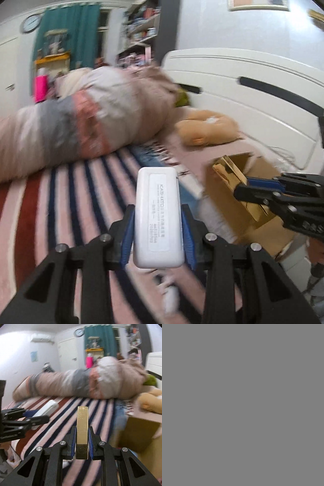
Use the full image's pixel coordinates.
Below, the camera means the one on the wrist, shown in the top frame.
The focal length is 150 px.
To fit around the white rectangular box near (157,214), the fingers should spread 3.3 centimeters.
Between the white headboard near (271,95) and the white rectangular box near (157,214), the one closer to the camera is the white rectangular box.
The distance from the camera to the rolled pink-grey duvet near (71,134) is 47.2 centimeters.
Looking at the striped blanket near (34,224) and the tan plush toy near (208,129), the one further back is the tan plush toy.
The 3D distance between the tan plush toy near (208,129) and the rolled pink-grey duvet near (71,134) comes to 51.2 centimeters.
